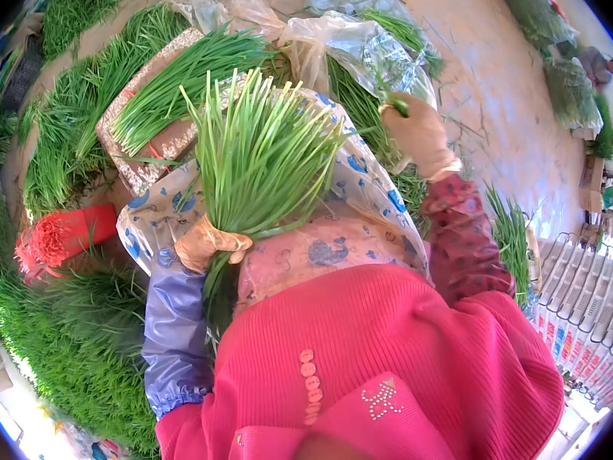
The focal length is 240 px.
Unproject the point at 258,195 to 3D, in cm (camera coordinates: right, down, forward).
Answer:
(-6.2, -4.4, 29.6)

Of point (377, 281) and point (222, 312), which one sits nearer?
point (377, 281)

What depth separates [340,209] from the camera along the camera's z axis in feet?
1.23

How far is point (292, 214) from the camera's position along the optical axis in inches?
13.84

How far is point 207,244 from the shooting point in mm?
290

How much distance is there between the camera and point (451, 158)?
0.27 m

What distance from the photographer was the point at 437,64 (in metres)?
0.75

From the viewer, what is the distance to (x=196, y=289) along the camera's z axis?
0.990 ft

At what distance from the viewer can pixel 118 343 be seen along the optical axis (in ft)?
1.40

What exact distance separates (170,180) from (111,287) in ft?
1.58

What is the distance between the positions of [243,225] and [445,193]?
273 mm

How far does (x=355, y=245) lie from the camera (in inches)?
12.13

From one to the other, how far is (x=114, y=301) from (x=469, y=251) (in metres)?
0.94

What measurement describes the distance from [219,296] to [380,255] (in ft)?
0.85

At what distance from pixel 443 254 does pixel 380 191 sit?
0.15m

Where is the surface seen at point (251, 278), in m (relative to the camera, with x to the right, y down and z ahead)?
(-0.075, 0.066, 0.312)

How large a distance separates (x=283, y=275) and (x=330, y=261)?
6.3 cm

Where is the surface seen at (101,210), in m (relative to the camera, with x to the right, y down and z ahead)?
(-0.807, -0.071, 0.658)

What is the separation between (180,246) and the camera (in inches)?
11.57
